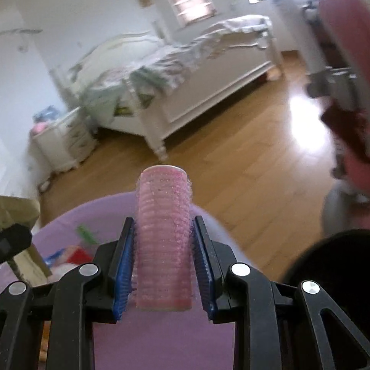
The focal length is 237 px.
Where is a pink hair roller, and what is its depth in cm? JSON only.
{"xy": [164, 239], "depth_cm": 11.3}
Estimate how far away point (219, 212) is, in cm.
115.0
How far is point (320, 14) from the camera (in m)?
0.326
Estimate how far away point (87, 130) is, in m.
2.944
